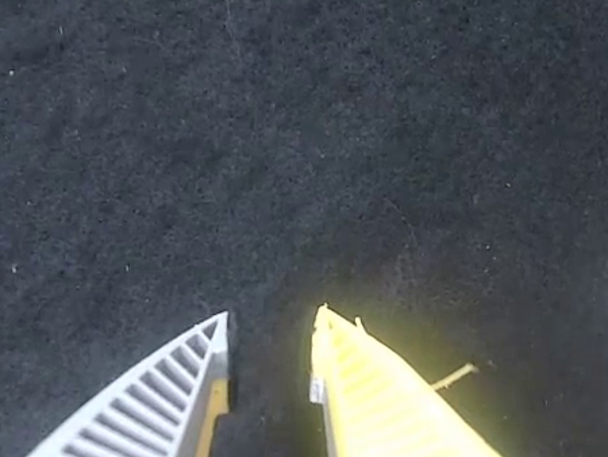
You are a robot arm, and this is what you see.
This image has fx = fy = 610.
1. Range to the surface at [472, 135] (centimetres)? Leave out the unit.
19.7
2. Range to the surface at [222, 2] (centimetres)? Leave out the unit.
20.1
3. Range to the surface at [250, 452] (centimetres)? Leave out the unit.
16.3
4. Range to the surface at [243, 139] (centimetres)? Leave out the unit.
18.8
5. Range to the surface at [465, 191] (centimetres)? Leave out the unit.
19.1
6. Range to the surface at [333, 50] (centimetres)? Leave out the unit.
20.1
